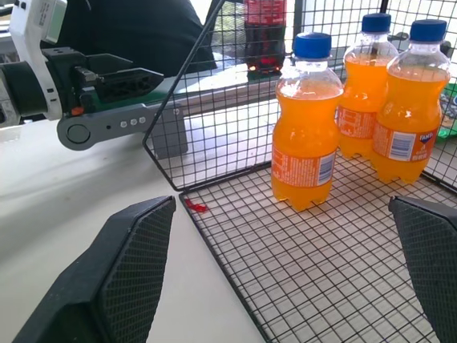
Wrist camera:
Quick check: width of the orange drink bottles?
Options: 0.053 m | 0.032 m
0.053 m
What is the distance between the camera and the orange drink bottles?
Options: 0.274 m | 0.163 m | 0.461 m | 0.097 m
0.274 m
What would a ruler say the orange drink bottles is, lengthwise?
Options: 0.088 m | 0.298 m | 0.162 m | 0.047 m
0.162 m
